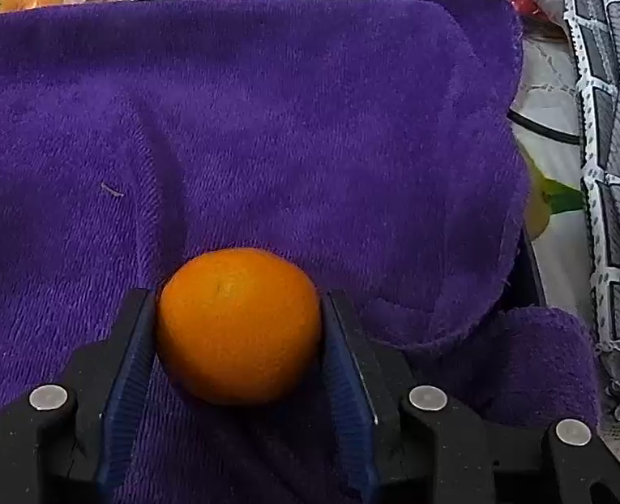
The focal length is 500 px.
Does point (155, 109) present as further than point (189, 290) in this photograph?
Yes

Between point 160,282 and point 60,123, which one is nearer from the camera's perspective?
point 160,282

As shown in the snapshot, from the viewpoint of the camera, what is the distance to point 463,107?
0.157 m

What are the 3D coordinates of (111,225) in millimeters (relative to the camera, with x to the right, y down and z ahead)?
(-66, -8, 159)

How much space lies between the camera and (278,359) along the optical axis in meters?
0.103

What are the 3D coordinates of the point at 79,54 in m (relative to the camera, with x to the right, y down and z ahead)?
(-0.105, -0.089, 0.198)

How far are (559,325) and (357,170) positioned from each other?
93mm

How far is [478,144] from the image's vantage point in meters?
0.145

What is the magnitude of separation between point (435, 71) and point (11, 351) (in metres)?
0.176

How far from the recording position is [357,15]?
0.186 meters

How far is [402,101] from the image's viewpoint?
18.4 cm

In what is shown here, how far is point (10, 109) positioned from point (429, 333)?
0.660ft

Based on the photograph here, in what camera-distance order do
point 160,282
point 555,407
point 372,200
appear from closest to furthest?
point 555,407 → point 160,282 → point 372,200

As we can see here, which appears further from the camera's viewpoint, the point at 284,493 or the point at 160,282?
the point at 160,282

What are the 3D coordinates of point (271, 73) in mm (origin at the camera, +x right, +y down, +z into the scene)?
(-15, -73, 196)

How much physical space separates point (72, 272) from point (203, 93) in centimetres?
9.4

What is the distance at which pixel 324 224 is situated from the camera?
162 mm

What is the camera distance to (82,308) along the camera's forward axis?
5.56 inches

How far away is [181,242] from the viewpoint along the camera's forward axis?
155mm

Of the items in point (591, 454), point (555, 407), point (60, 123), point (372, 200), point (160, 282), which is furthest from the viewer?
point (60, 123)

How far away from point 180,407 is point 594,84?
0.188 metres

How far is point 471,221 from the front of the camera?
0.138 m

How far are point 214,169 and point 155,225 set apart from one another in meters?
0.032
